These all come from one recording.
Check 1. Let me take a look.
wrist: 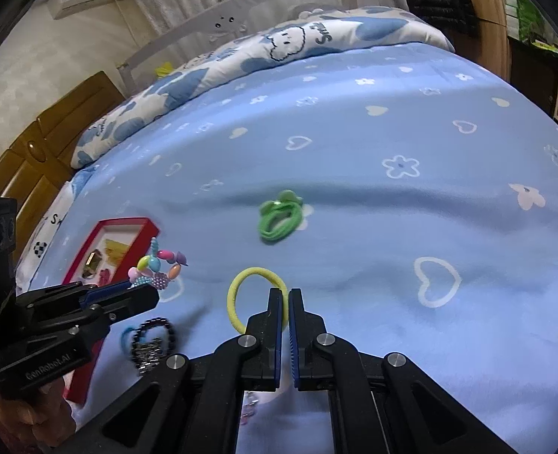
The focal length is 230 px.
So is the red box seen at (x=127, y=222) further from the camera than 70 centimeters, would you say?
No

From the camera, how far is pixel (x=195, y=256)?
~23.9 centimeters

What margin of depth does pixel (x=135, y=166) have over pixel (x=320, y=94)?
~13.5 centimeters

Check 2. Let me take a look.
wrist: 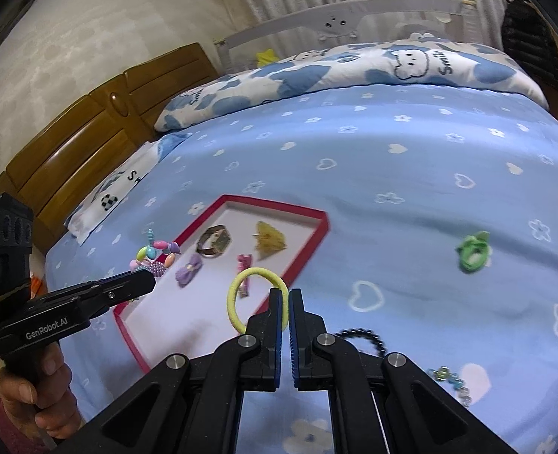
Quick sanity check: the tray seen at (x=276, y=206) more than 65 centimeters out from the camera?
No

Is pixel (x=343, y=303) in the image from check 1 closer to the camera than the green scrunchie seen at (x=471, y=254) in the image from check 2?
Yes

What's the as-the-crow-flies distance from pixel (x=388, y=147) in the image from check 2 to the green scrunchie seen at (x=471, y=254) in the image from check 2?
~27.0 centimeters

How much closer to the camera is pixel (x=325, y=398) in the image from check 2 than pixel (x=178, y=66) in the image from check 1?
109.8 centimeters

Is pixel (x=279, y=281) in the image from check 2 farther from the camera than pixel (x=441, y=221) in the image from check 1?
No

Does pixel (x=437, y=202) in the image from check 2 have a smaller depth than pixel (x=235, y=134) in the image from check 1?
Yes

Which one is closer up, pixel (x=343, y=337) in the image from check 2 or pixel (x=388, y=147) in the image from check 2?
Pixel (x=343, y=337) in the image from check 2

